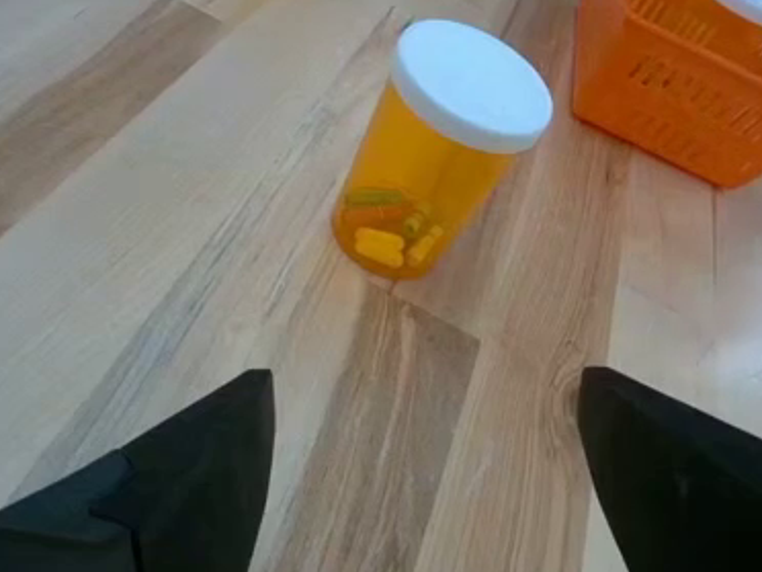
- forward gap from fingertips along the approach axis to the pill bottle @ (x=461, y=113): 6.9 cm
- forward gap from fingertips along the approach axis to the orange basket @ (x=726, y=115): 19.2 cm
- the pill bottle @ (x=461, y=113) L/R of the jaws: right
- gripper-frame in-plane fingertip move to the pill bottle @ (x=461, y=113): 1.1 cm to the right / 3.9 cm up
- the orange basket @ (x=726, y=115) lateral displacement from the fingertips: 13.9 cm to the right
